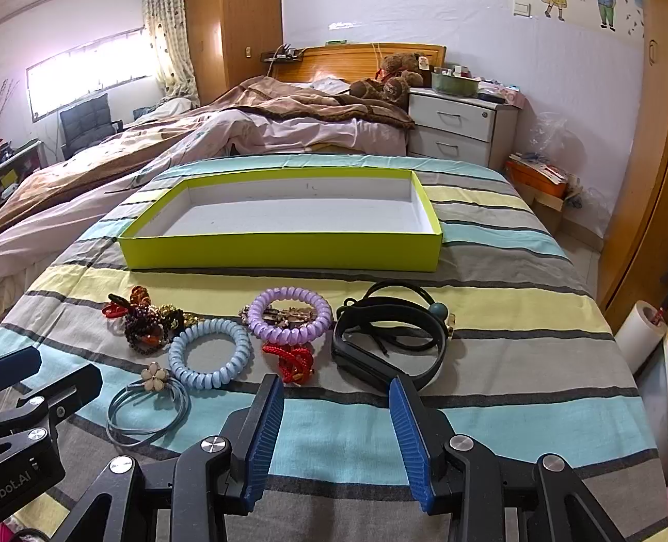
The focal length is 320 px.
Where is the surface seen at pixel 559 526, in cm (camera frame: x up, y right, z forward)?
(-5.2, 4.9, 3.7)

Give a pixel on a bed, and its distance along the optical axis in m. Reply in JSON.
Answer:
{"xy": [244, 128], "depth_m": 0.870}

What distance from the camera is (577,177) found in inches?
46.96

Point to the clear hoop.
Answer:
(148,412)

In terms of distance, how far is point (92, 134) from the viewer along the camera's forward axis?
184.8 centimetres

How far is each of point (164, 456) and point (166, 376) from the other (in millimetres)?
46

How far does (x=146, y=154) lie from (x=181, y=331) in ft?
3.059

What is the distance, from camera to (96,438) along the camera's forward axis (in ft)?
0.412

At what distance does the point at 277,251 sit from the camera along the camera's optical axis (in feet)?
0.782

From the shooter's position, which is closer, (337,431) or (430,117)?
(337,431)

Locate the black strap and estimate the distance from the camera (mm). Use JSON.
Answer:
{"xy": [392, 339], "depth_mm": 189}

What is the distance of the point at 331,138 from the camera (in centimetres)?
108.0

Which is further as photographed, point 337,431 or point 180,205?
point 180,205

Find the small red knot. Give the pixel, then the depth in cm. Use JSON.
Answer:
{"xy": [293, 360], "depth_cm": 15.6}

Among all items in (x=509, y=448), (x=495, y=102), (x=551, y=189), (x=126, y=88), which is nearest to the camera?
(x=509, y=448)

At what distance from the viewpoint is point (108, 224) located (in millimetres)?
345

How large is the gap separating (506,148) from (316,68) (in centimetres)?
146.8

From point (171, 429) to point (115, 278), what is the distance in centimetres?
18.3

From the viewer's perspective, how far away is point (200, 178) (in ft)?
1.190

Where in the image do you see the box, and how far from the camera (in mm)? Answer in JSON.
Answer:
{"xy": [285, 255], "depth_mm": 240}

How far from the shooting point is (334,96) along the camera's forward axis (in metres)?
1.380

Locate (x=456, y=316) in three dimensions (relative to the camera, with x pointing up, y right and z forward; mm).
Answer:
(-30, 84, 205)
